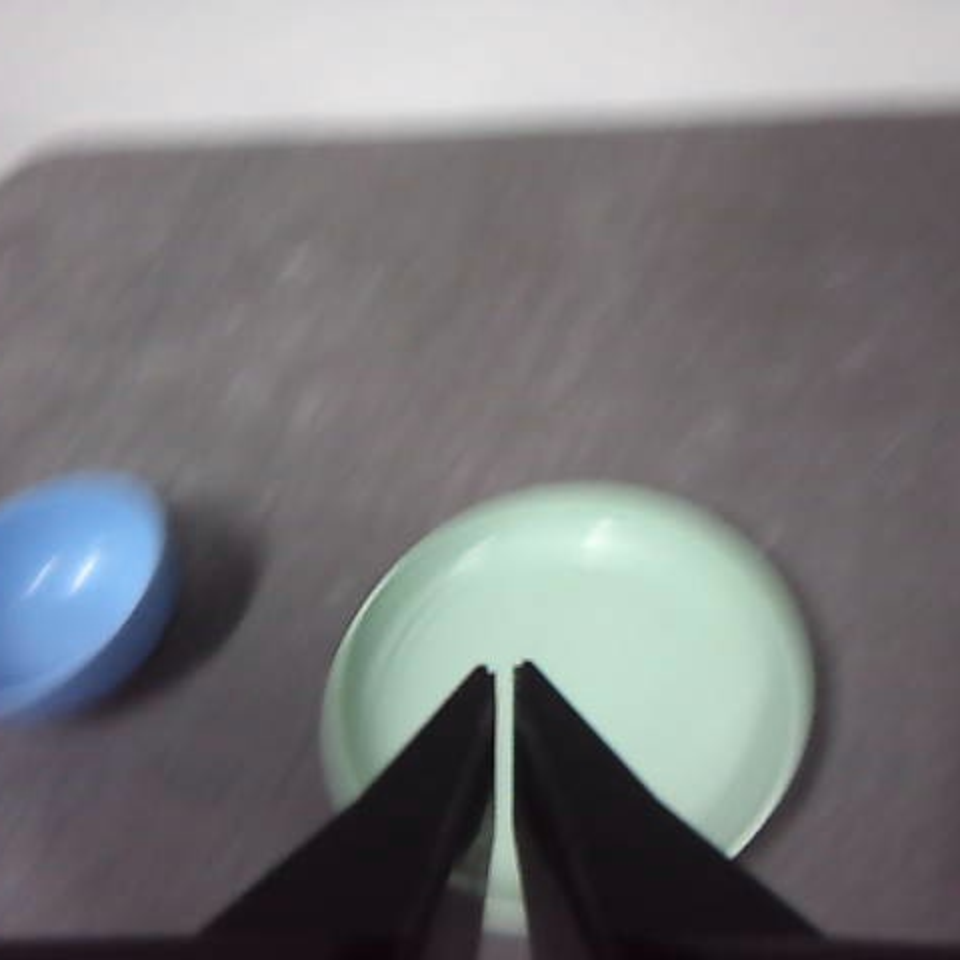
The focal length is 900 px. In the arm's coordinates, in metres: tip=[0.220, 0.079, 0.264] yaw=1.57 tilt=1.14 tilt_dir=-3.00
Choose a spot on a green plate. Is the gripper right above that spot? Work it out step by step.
Green plate: at (647, 609)
Spot straight below the gripper: below the image
Offset right in the image ≈ -0.003 m
Offset up in the image ≈ 0.175 m
Image right, in the arm's axes = (cos(yaw), sin(yaw)) = (cos(1.57), sin(1.57)) = (0.001, 1.000)
Image up, in the arm's axes = (-sin(yaw), cos(yaw)) = (-1.000, 0.001)
Move = offset right × image right + offset up × image up = -0.003 × (0.001, 1.000) + 0.175 × (-1.000, 0.001) = (-0.175, -0.003) m
Goal = tip + move = (0.220, 0.079) + (-0.175, -0.003) = (0.045, 0.076) m
Distance to move = √((-0.175)² + (-0.003)²) = 0.175 m
Lined up (within 0.02 m)? 0.175 ≥ 0.02, so no
